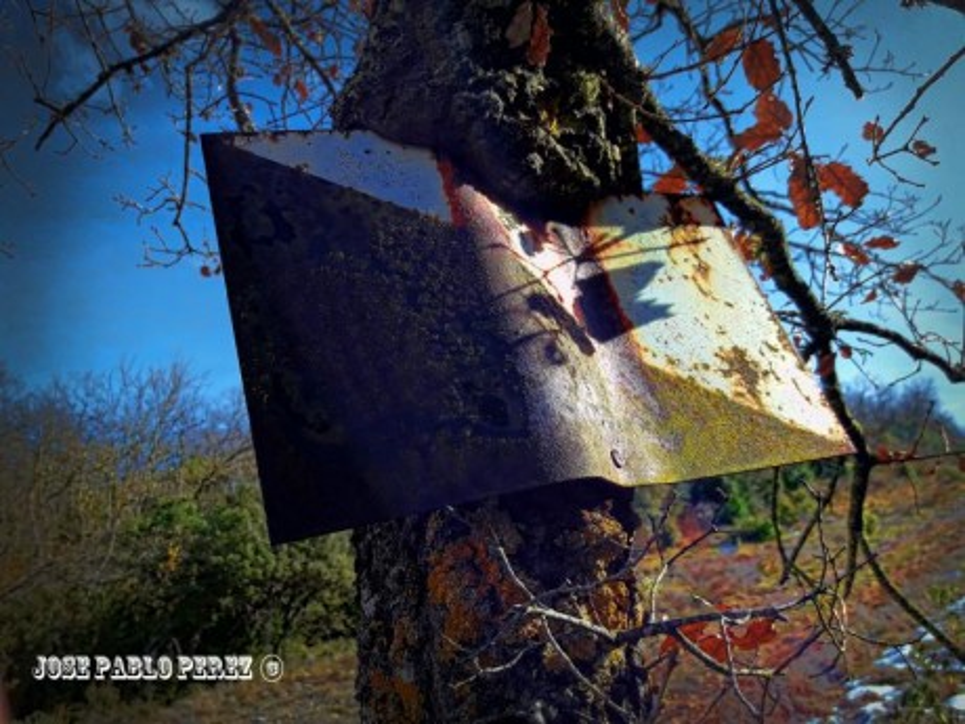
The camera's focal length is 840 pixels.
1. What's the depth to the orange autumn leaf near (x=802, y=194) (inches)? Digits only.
17.2
